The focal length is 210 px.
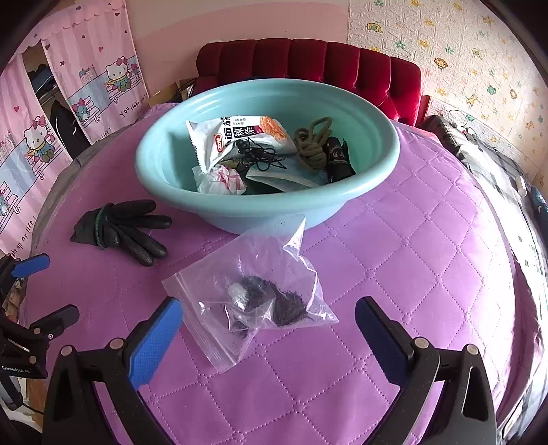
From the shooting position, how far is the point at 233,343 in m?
0.158

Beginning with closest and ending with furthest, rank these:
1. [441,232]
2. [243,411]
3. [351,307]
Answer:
[243,411], [351,307], [441,232]

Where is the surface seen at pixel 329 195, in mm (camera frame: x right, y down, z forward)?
(34, -24, 115)

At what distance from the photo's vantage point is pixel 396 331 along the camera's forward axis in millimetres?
71

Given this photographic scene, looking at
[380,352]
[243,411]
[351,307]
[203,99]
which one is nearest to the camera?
[380,352]

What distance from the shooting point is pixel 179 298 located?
175mm

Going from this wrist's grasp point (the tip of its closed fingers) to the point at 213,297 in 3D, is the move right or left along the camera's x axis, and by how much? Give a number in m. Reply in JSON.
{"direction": "left", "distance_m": 0.044}

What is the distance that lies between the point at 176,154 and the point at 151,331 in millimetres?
217

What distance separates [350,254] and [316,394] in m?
0.133

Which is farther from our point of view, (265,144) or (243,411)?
(265,144)

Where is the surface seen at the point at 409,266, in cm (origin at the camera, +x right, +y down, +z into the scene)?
(14.2, 3.0, 18.1)

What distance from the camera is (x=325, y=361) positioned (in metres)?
0.146

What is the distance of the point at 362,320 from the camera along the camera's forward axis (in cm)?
9.6

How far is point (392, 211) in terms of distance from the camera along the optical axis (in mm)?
220

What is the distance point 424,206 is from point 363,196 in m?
0.089

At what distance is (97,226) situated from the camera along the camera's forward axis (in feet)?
0.624

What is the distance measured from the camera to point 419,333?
143mm

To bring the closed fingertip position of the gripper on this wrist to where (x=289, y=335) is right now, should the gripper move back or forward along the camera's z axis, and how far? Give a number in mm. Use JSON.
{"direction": "forward", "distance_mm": 33}

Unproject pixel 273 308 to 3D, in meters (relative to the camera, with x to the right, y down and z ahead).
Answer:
(0.003, 0.054, 0.153)

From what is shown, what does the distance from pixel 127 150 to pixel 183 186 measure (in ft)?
0.822

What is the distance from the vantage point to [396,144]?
14.4 cm

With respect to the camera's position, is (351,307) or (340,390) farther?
(351,307)

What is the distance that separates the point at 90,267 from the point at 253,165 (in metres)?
0.252

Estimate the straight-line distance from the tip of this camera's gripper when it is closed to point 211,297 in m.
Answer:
0.051

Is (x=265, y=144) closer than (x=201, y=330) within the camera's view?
No

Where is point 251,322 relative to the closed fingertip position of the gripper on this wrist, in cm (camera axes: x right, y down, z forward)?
(-1.6, 2.9, 2.3)

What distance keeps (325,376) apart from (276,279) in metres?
0.091
